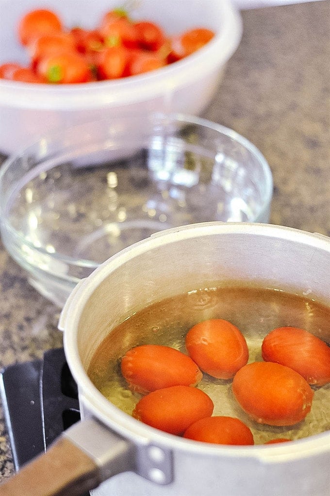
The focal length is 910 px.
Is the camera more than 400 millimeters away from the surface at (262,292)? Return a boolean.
true

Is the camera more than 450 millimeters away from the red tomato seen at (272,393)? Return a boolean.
true

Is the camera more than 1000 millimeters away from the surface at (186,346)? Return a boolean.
false

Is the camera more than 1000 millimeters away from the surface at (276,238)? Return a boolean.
false

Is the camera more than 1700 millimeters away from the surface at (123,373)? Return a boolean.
false

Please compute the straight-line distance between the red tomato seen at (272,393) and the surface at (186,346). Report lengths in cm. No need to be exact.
Looks like 9 centimeters.

